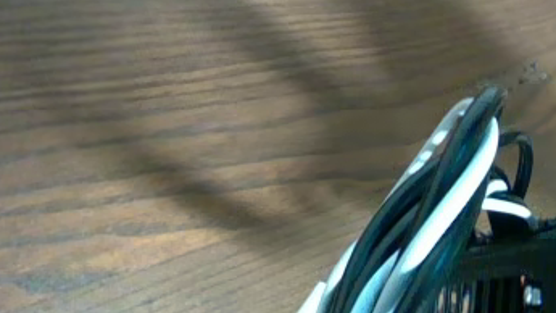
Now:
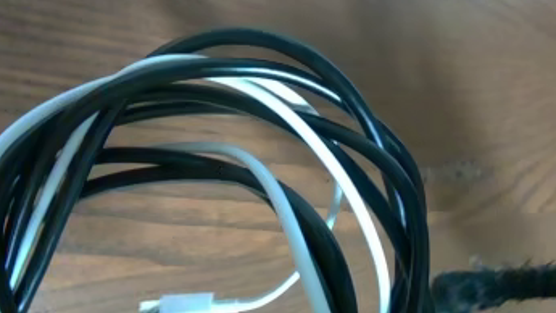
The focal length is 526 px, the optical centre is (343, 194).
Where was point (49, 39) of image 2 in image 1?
[82, 50]
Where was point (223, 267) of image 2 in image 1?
[293, 221]
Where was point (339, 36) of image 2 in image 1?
out of view
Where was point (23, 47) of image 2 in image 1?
[63, 63]
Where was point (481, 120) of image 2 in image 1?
[534, 20]
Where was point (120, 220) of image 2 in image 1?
[186, 196]
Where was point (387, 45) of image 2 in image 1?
out of view
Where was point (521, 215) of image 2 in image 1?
out of view
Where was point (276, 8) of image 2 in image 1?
out of view
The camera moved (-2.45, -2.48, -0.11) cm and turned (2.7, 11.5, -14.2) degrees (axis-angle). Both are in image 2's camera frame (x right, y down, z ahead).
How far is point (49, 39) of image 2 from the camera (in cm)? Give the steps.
In image 1: (82, 50)
Lens distortion: small
With the camera's turn undone = (82, 50) rotated by (-2.7, -11.5, 14.2) degrees = (-12, -19)
Disparity in x = -12 - 49 = -61 px
Pixels from centre = -12 - 343 = -355 px
Depth = (focal length * move right - pixels from centre * move ahead) / disparity = (526 * (-2.45) - (-355) * (-0.11)) / (-61) = (-1288.7 - 39.05) / (-61) = -1327.75 / (-61) = 21.8 cm
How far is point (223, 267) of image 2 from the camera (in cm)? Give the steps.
In image 1: (293, 221)
Lens distortion: small
With the camera's turn undone = (293, 221) rotated by (-2.7, -11.5, 14.2) degrees = (175, 220)
Disparity in x = 175 - 223 = -48 px
Pixels from centre = 175 - 343 = -168 px
Depth = (focal length * move right - pixels from centre * move ahead) / disparity = (526 * (-2.45) - (-168) * (-0.11)) / (-48) = (-1288.7 - 18.48) / (-48) = -1307.18 / (-48) = 27.2 cm
